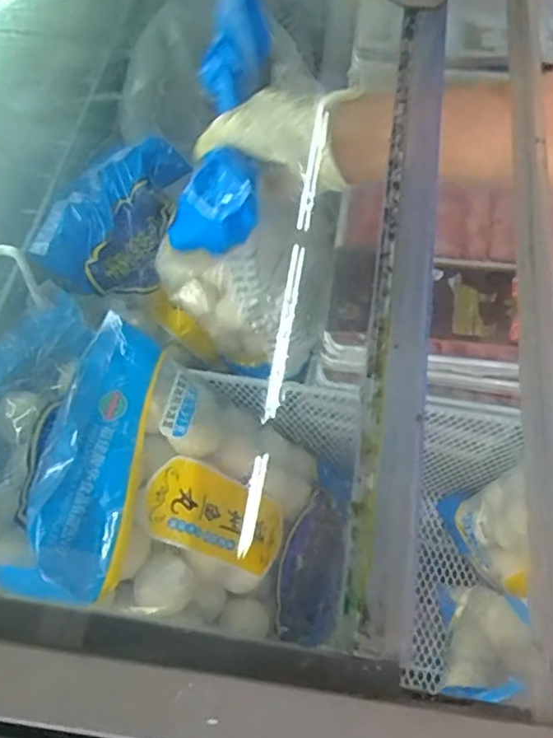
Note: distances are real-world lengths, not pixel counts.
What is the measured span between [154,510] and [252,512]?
0.085m

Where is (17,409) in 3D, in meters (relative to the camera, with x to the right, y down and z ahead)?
(-0.213, 0.035, 0.497)

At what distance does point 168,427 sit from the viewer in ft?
1.639

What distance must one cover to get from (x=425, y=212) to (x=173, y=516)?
308 millimetres

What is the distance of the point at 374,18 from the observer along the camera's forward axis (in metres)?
0.611

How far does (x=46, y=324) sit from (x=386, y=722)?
43.8 centimetres

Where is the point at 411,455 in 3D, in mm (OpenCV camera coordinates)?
(53, 34, 235)

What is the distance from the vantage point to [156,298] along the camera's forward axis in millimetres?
612

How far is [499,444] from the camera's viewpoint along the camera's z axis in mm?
574

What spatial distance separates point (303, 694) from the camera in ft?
0.608

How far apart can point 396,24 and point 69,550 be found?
57.7cm

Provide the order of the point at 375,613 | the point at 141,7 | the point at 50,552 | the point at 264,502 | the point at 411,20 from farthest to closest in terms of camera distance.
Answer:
the point at 141,7 > the point at 264,502 > the point at 50,552 > the point at 411,20 > the point at 375,613

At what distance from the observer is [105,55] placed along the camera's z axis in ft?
2.047

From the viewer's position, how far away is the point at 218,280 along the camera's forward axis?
51.9 cm

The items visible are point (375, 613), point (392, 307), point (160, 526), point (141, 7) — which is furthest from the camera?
point (141, 7)

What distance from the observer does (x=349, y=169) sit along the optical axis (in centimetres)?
41.0

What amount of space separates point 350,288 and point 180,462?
20.0cm

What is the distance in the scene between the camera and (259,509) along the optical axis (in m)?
0.526

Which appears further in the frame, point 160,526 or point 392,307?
point 160,526

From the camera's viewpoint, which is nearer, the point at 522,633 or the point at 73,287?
the point at 522,633

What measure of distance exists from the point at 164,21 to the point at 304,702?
0.706 m

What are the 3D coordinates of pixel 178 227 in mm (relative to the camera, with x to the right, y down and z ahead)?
(-72, -104, 453)

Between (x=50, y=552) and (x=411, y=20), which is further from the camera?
(x=50, y=552)
